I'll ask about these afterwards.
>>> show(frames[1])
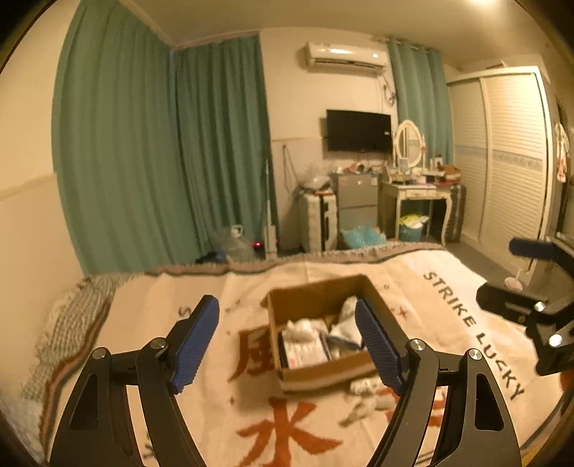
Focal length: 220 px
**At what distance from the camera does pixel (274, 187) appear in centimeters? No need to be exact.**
212 centimetres.

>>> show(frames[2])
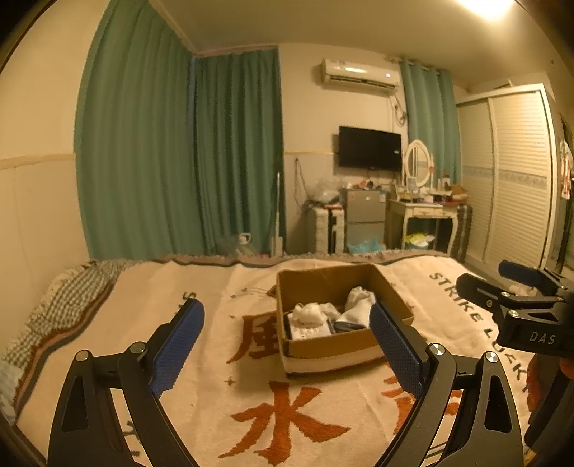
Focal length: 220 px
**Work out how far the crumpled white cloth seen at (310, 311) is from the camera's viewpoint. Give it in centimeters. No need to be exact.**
37 centimetres.

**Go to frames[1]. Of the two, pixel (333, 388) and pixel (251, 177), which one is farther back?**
Pixel (251, 177).

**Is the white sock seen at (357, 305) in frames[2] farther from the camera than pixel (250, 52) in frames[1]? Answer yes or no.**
No.

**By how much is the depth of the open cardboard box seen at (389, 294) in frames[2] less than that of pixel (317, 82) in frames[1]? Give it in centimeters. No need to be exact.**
135 centimetres.

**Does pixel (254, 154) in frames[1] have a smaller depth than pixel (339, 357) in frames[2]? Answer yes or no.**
No.

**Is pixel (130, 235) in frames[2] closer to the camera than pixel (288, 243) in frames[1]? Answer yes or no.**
Yes.

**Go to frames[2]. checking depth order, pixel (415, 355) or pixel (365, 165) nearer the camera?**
Pixel (415, 355).

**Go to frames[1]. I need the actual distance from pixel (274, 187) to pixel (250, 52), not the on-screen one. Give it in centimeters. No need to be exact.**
148 centimetres.

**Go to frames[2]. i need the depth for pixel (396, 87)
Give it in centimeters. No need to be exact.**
174 centimetres.

